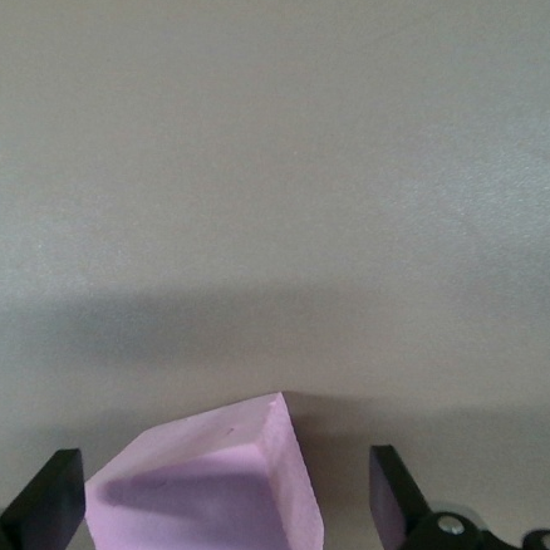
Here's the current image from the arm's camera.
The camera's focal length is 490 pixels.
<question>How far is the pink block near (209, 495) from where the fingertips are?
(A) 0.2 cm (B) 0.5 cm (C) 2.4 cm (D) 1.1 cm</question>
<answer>C</answer>
